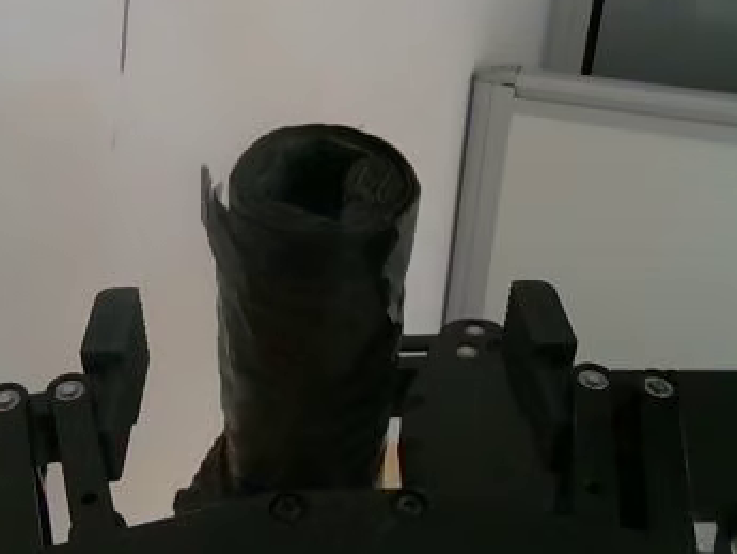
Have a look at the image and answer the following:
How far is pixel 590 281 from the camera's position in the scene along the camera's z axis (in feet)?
3.127

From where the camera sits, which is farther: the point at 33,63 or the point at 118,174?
the point at 118,174

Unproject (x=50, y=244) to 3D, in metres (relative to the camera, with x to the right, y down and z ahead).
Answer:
(-0.117, -0.012, 0.299)

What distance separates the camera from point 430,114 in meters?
0.769

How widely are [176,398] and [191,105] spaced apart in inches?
5.81

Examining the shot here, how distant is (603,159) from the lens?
35.86 inches

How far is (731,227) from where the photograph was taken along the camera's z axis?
89.1cm

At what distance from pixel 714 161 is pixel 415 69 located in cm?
37.6

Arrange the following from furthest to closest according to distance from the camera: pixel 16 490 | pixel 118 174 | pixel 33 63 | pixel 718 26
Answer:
pixel 718 26 > pixel 118 174 > pixel 33 63 > pixel 16 490

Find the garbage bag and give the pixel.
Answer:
(317,300)

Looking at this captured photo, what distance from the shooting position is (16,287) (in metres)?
0.286

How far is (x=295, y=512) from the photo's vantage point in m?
0.120

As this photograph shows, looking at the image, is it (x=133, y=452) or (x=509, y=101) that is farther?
(x=509, y=101)

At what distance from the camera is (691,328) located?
3.064 feet

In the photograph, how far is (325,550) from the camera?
0.373ft

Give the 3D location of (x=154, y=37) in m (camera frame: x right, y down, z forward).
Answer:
(-0.083, -0.093, 0.319)

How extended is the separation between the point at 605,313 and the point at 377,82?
48.5cm

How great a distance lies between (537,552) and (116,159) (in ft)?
0.835
